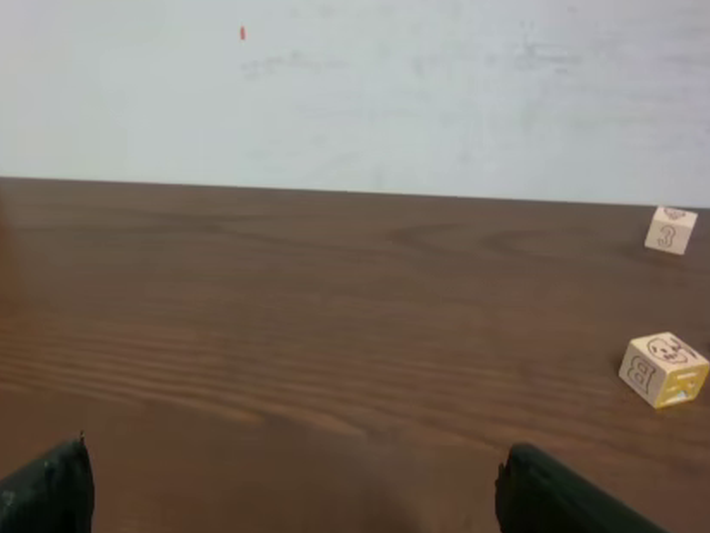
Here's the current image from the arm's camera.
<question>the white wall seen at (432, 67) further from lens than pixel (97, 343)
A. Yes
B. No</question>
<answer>A.</answer>
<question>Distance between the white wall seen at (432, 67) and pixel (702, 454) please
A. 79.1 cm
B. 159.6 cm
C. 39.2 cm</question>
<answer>C.</answer>
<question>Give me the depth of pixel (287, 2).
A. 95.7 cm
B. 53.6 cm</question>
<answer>B.</answer>
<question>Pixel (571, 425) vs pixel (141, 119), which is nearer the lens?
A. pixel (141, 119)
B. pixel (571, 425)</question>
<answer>B.</answer>
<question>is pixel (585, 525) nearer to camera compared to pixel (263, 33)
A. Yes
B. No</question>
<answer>A.</answer>
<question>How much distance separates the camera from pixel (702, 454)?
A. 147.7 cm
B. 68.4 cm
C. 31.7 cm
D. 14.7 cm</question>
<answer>C.</answer>
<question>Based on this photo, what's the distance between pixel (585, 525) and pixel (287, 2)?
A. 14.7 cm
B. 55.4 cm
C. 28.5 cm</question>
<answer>B.</answer>
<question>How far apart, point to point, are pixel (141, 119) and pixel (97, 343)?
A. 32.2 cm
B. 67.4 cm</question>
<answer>A.</answer>
